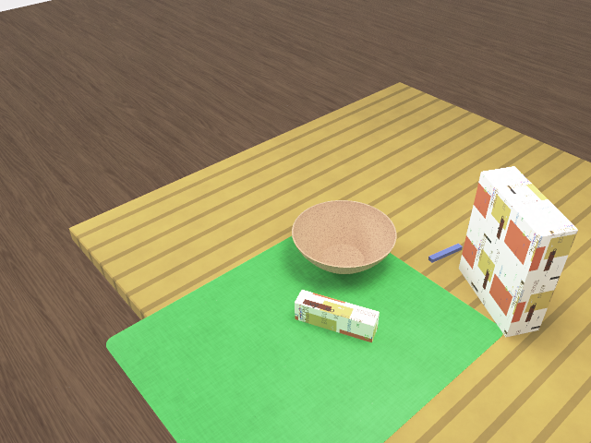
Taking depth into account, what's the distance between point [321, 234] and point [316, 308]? 7 inches.
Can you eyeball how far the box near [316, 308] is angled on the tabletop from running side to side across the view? 22°.
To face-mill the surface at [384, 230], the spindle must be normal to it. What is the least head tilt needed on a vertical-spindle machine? 57°.
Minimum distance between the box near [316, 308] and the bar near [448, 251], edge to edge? 7 inches.
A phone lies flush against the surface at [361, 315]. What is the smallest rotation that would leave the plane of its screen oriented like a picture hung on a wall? 90°.
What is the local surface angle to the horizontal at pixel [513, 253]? 90°.
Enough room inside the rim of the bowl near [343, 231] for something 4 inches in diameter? Yes.
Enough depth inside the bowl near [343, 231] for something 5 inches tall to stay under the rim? No.
